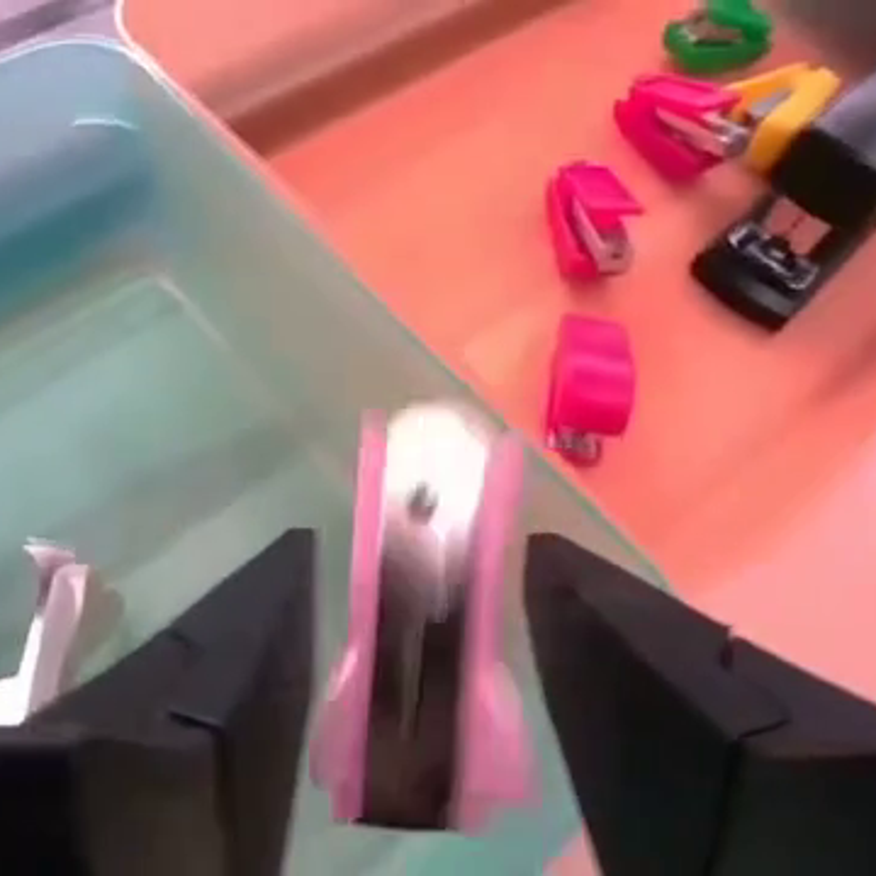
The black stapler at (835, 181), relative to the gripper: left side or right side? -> right
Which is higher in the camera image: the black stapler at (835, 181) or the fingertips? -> The black stapler at (835, 181) is higher in the camera image.
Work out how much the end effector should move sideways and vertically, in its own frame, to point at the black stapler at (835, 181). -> In gripper coordinates, pointing the fingers straight at the black stapler at (835, 181) calls for a shift of 11.8 cm right and 5.1 cm up.
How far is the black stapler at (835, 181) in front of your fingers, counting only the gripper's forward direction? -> Approximately 12.3 cm.
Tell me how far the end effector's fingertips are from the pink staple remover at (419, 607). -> Around 1.3 cm to the pink staple remover at (419, 607).
